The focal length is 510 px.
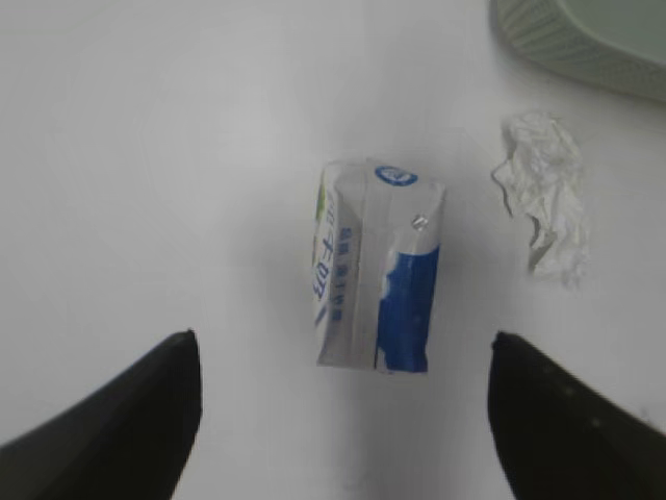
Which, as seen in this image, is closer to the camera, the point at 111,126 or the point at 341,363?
the point at 341,363

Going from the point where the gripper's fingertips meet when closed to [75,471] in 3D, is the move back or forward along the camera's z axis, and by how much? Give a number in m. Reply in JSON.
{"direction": "back", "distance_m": 0.052}

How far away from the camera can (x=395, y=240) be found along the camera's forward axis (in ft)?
0.551

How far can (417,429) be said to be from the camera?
0.965ft

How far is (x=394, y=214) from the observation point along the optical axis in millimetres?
167

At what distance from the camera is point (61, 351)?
0.926 feet

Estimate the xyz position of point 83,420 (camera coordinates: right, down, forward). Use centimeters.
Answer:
(-4.0, 2.9, 8.1)

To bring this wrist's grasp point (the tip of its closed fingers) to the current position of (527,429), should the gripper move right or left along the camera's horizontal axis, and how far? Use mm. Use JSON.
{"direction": "right", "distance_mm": 34}

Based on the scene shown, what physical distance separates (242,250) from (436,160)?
11.3 cm

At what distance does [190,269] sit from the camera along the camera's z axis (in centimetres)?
27.6

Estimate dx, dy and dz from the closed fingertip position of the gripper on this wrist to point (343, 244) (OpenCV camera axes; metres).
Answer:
(0.000, -0.030, 0.051)

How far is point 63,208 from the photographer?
26.9 centimetres

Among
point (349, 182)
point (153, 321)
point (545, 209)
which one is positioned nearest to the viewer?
point (349, 182)

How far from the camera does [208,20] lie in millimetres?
256

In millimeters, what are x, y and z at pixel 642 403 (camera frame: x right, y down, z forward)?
(175, 96, 294)

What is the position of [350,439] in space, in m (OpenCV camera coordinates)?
(0.008, 0.117, 0.294)

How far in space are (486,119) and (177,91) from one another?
15.9 cm

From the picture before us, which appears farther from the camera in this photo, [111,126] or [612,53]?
[111,126]

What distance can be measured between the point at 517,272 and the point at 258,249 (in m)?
0.141

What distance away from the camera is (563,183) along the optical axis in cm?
25.0

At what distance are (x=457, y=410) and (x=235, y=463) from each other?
0.130m

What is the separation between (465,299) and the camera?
0.281 metres

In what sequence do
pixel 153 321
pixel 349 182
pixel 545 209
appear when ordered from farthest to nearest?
1. pixel 153 321
2. pixel 545 209
3. pixel 349 182

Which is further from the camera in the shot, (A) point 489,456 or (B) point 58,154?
(A) point 489,456

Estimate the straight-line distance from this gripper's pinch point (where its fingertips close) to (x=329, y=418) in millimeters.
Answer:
186

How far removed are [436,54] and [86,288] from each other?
0.724ft

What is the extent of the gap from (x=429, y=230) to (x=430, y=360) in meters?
0.143
